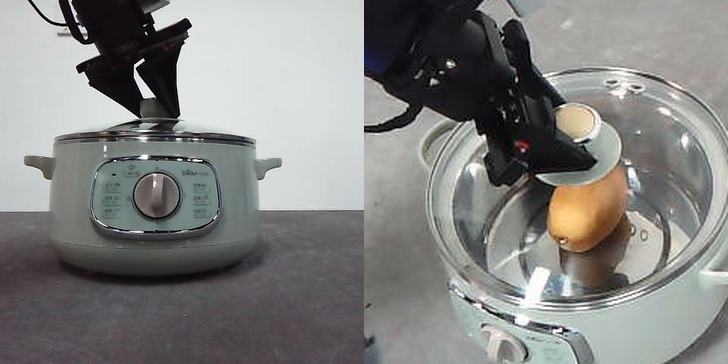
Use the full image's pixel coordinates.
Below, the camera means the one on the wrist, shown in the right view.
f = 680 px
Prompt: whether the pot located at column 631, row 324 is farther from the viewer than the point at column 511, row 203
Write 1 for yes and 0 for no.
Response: 0

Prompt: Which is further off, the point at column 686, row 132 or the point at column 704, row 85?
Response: point at column 704, row 85

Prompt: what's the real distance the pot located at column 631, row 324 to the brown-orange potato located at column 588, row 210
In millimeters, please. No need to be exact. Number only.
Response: 110

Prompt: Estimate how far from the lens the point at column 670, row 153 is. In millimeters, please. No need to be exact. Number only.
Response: 580

